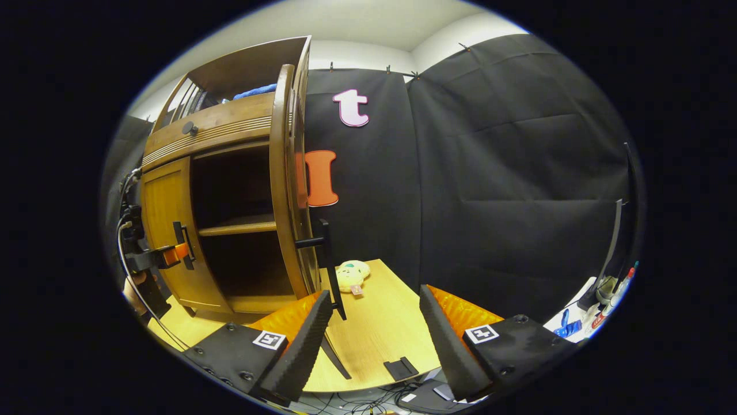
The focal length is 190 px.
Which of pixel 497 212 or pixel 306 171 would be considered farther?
pixel 306 171

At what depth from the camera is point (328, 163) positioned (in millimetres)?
1073

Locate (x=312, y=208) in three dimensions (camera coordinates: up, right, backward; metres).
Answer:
(0.019, -0.346, -1.085)

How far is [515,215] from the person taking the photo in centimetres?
58.1

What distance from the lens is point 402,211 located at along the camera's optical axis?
1193mm

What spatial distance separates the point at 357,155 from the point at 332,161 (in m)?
0.161

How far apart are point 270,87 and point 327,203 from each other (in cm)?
82.1

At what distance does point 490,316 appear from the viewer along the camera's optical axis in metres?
0.075

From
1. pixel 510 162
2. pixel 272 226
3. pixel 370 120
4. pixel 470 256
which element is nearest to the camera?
pixel 272 226

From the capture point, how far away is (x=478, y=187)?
75.8cm

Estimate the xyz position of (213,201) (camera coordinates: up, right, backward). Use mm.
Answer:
(54, -725, -629)

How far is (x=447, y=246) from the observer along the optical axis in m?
0.975

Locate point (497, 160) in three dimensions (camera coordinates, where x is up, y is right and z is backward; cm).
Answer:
(25.3, 55.6, -63.7)

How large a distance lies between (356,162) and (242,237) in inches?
32.48

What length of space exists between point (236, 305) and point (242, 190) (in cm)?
55.5

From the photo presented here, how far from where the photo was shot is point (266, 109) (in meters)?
0.355

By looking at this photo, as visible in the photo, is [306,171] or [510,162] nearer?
[510,162]

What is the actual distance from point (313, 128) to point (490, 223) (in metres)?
1.143

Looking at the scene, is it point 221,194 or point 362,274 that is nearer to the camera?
point 221,194

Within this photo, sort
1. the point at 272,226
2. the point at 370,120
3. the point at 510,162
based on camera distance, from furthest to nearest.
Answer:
the point at 370,120, the point at 510,162, the point at 272,226

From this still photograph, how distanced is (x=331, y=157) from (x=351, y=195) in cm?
30.1

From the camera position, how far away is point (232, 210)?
67.5 centimetres

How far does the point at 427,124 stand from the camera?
1.032 m
